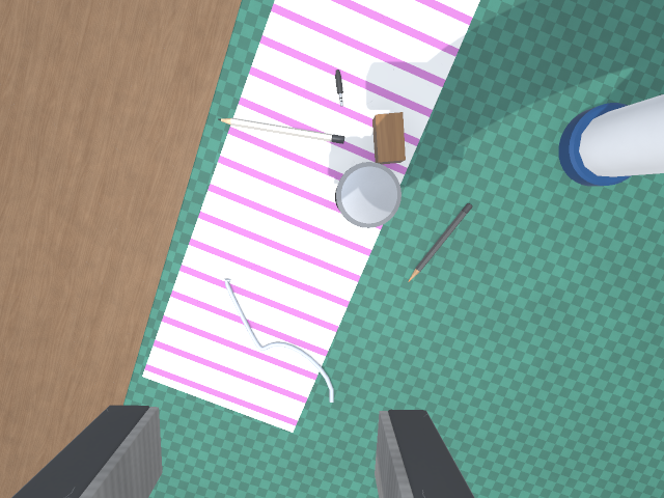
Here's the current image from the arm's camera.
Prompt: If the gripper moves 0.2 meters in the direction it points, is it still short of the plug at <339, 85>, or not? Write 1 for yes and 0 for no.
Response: 1

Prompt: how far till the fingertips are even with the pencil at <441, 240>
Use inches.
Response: 12.6 inches

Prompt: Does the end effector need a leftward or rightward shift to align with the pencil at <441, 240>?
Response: Right

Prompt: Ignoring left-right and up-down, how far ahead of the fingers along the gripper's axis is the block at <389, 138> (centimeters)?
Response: 30.7 centimeters

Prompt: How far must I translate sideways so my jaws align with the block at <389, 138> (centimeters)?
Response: Right 8.7 centimeters

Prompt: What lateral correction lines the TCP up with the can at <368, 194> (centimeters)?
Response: Right 5.1 centimeters

